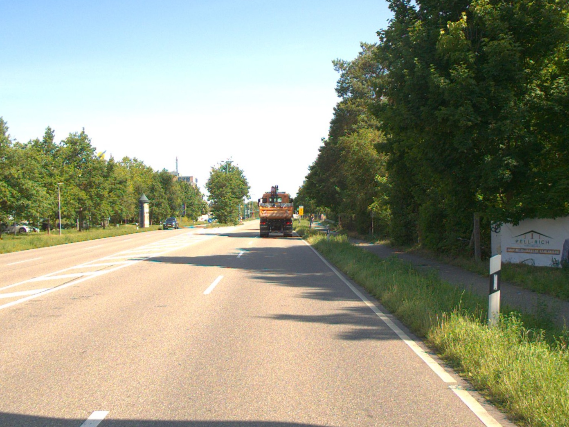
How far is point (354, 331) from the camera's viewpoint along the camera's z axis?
876cm

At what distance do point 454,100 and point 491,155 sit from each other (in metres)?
2.21

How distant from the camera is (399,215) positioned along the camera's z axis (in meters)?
31.7

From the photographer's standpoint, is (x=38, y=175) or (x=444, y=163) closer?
(x=444, y=163)

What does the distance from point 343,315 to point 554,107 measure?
1114 centimetres

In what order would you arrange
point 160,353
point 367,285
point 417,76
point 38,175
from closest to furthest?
point 160,353 → point 367,285 → point 417,76 → point 38,175

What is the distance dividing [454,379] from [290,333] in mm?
2844

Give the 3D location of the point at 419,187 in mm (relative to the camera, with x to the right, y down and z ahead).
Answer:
(6170, -1123, 30073)

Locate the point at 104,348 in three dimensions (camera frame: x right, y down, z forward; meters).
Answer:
(-2.08, 1.49, 7.68)

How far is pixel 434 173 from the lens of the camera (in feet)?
74.1

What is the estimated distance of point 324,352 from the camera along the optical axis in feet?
24.1

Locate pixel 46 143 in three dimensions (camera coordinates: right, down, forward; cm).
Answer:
(-2658, -740, 7398)

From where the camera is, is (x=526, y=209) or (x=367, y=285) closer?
(x=367, y=285)

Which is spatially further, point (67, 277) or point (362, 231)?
point (362, 231)

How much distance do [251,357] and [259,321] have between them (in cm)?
238

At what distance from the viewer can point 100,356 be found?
7195 millimetres

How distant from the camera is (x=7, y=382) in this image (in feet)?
20.0

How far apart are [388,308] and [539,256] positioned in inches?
393

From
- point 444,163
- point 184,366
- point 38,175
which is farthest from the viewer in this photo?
point 38,175

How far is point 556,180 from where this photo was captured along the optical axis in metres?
18.9

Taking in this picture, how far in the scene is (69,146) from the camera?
7495cm

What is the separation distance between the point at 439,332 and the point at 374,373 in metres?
1.79

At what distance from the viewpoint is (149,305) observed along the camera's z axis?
11.3m
